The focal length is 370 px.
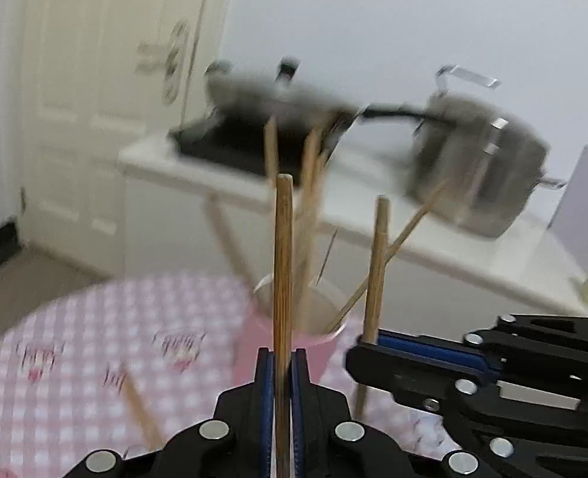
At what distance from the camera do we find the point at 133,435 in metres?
0.251

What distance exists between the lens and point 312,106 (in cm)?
60.0

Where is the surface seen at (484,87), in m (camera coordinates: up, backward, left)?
(0.409, -0.818, -0.500)

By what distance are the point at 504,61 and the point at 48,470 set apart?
1.148 m

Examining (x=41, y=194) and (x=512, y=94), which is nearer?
(x=512, y=94)

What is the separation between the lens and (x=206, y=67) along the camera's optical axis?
36.98 inches

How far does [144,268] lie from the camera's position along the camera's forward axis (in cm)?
66.5

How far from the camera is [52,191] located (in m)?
1.265

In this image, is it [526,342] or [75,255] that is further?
[75,255]

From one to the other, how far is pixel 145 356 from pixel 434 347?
0.961 feet

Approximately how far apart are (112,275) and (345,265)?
116.9 centimetres

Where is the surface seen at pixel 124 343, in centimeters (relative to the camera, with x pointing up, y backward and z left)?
(-10.3, -33.3, 17.2)

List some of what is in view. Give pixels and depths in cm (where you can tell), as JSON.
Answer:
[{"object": "white counter", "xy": [400, 212]}, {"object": "steel pot", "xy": [481, 170], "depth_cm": 59.2}, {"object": "pink checked cloth", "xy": [43, 378], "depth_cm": 26.5}, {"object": "pink cup", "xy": [247, 345], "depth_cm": 28.5}, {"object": "dark pan", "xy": [274, 99], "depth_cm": 59.1}, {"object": "wooden chopstick", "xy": [283, 271]}]

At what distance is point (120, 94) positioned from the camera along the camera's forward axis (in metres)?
1.030

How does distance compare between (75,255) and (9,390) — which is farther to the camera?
(75,255)

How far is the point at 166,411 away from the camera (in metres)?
0.281

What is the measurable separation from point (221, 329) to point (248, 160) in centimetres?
30.5

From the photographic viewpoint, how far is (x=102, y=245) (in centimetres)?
132.9
